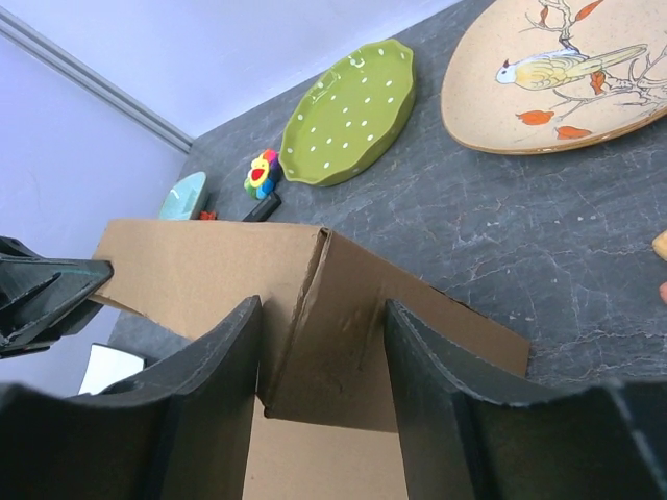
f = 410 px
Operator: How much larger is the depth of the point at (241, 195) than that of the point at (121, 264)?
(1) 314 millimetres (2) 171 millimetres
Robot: (1) 314 millimetres
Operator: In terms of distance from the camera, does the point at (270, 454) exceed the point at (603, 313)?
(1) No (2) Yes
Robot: (2) Yes
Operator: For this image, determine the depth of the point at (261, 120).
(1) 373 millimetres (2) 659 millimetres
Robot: (2) 659 millimetres
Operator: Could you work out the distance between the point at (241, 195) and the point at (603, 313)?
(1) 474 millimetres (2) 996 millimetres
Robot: (1) 474 millimetres
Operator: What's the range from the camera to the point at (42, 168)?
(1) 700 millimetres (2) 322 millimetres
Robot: (1) 700 millimetres
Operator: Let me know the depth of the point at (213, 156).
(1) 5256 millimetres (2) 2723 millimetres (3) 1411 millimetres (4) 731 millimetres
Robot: (4) 731 millimetres
